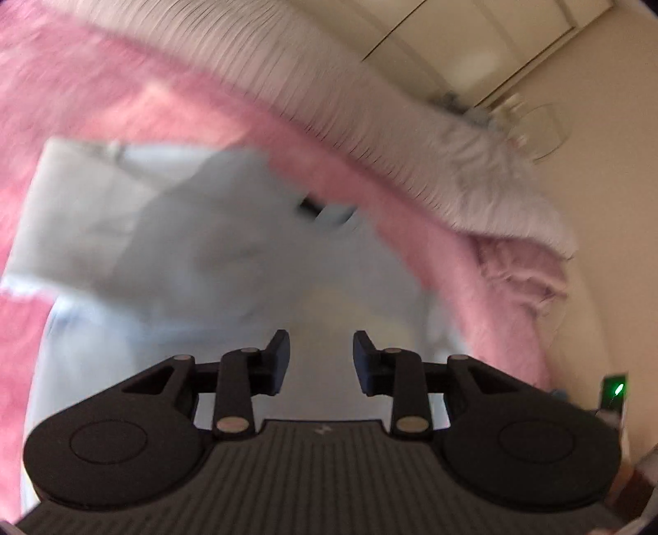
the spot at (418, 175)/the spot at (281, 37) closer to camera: The spot at (281, 37)
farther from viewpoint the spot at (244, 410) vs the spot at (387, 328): The spot at (387, 328)
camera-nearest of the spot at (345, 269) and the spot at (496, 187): The spot at (345, 269)
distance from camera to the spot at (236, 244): 33 centimeters
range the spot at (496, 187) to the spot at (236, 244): 76 centimeters
